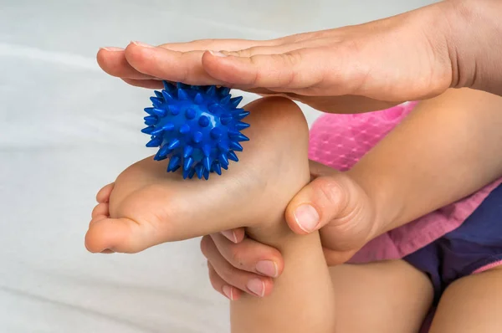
less depth (the blue spiky massage ball vs the spot at (490, 167)) - the blue spiky massage ball
estimated depth of the spot at (76, 261) - 0.970 meters
the spot at (485, 267) observed depth - 0.861 meters
the spot at (350, 196) distance to camera - 0.794 meters
